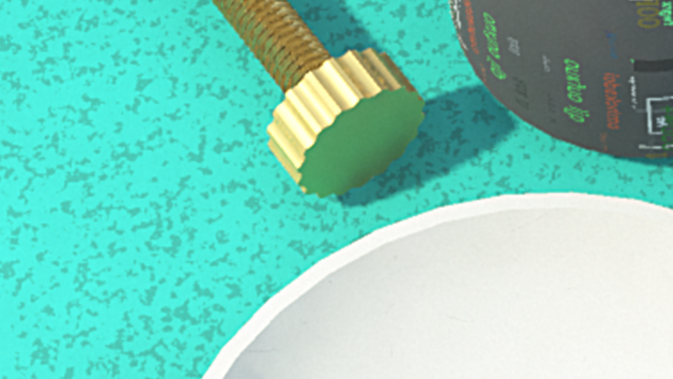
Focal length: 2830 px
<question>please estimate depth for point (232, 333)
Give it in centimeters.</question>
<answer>about 53.3 cm</answer>
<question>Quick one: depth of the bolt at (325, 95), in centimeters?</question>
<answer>about 52.3 cm</answer>
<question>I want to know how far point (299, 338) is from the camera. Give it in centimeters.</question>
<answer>about 50.6 cm</answer>
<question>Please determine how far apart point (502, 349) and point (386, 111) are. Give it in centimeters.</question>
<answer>about 5.1 cm</answer>
